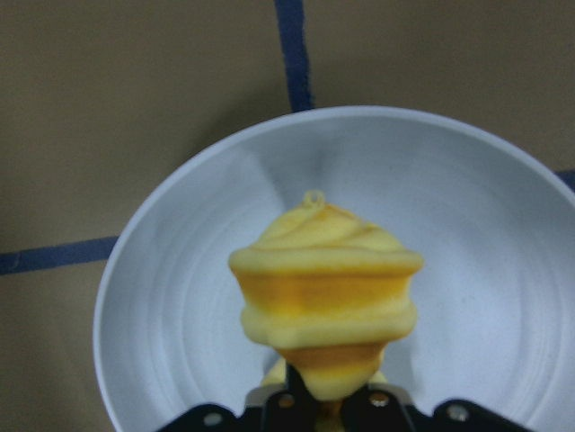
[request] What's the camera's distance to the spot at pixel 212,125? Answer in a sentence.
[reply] Measured from the camera, the spot at pixel 212,125 is 16.5 cm away.
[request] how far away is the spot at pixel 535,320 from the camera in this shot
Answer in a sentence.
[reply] From the lens, the spot at pixel 535,320 is about 17.3 cm away.
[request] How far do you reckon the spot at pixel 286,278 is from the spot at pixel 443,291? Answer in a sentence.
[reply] A string stretched from the spot at pixel 286,278 to the spot at pixel 443,291 would measure 9.2 cm.
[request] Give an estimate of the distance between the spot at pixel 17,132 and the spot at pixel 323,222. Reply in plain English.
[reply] Straight-line distance, the spot at pixel 17,132 to the spot at pixel 323,222: 13.7 cm.
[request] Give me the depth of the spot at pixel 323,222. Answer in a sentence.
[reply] The camera sees the spot at pixel 323,222 at a depth of 12.3 cm.
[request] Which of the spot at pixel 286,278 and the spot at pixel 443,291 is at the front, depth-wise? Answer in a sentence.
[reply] Looking at the spot at pixel 286,278 and the spot at pixel 443,291, what sits nearer the lens is the spot at pixel 286,278.
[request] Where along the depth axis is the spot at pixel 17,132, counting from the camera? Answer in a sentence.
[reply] The spot at pixel 17,132 lies at roughly 17.2 cm from the camera.
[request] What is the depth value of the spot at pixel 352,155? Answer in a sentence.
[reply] The picture puts the spot at pixel 352,155 at a depth of 15.6 cm.
